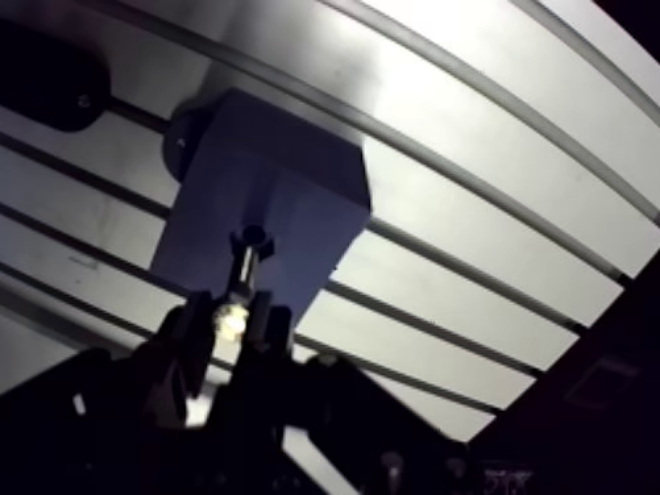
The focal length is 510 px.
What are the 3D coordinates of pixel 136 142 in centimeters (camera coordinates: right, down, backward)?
(-10.6, -5.8, -25.8)

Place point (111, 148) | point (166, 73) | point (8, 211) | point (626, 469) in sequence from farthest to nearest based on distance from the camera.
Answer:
point (626, 469), point (8, 211), point (111, 148), point (166, 73)

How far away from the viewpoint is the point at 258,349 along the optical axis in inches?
5.25

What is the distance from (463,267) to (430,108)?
10.9cm

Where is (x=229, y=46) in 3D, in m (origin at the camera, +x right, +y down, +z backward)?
(-0.050, -0.102, -0.238)

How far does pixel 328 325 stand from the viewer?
328mm

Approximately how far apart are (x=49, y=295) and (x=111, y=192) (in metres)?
0.104

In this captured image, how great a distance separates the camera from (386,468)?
0.308 ft

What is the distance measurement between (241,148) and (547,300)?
0.761 ft

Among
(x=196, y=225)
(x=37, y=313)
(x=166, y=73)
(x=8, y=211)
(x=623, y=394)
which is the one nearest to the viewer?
(x=196, y=225)

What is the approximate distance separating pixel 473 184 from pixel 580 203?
69 millimetres

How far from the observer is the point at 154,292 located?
31.5 centimetres

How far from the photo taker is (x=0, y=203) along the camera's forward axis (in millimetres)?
281

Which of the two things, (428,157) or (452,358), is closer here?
(428,157)

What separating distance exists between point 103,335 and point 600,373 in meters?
1.935

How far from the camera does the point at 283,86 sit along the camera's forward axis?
24.8 cm

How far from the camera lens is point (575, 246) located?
11.93 inches

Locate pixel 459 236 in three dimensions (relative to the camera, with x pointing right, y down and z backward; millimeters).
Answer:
(76, -7, -290)

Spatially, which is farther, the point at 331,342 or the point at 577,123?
the point at 331,342

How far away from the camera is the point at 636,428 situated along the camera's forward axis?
77.63 inches

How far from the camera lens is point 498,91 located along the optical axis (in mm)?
249

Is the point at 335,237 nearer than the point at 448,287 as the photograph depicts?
Yes

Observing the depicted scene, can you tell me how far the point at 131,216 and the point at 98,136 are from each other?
5.3 centimetres
